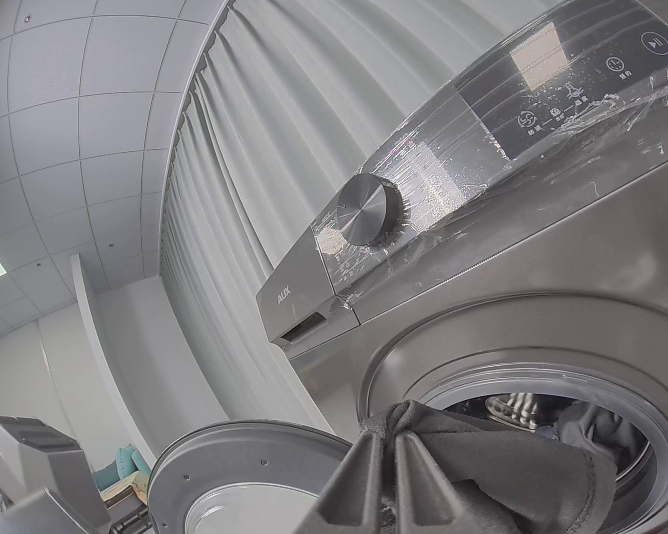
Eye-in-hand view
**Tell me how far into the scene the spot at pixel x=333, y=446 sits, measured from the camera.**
Roughly 28.9 cm

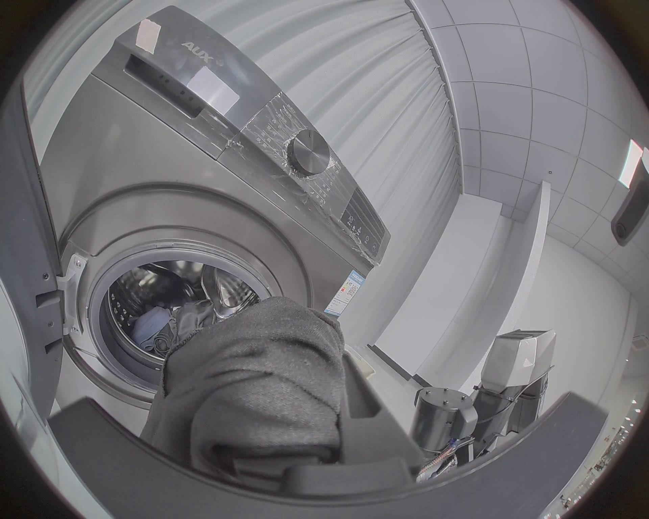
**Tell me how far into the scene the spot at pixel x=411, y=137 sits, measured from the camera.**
Roughly 113.2 cm

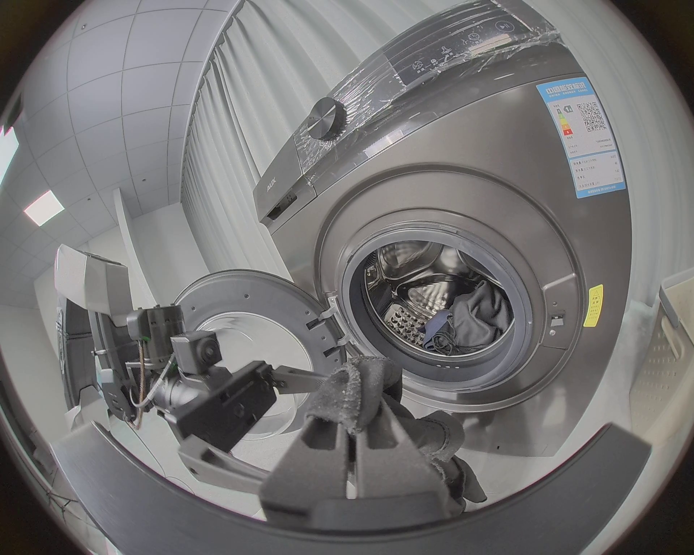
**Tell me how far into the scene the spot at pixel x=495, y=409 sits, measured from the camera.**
Roughly 24.4 cm

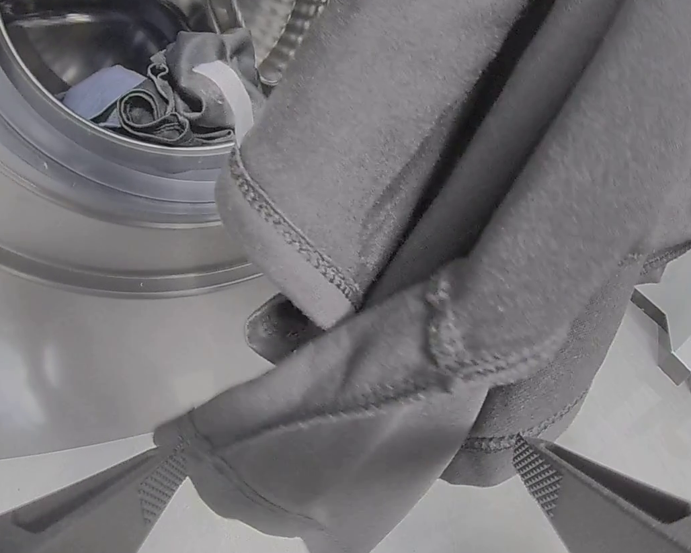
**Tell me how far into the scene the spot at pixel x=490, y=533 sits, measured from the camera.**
Roughly 42.0 cm

